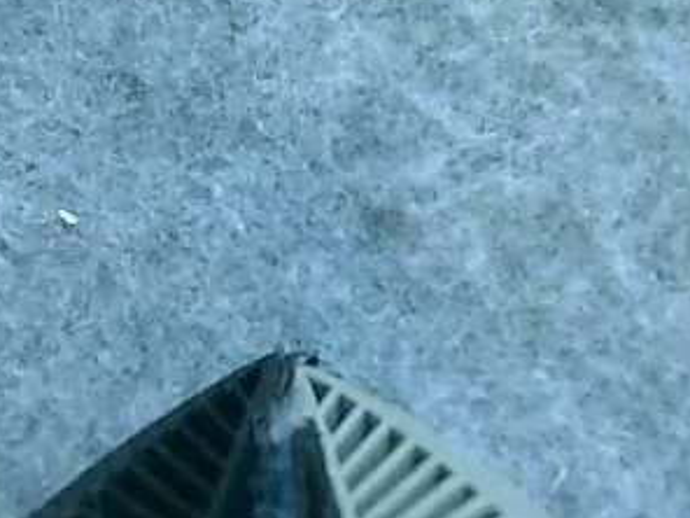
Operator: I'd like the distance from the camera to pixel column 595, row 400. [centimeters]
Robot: Roughly 12.8 centimeters from the viewpoint.
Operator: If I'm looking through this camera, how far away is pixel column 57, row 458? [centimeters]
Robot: Its depth is about 13.8 centimeters.
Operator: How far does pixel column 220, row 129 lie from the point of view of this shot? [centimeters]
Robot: 13.4 centimeters or so.
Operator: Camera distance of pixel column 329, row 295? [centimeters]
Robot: Pixel column 329, row 295 sits about 13.1 centimeters away.
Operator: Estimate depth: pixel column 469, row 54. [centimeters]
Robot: About 12.9 centimeters.
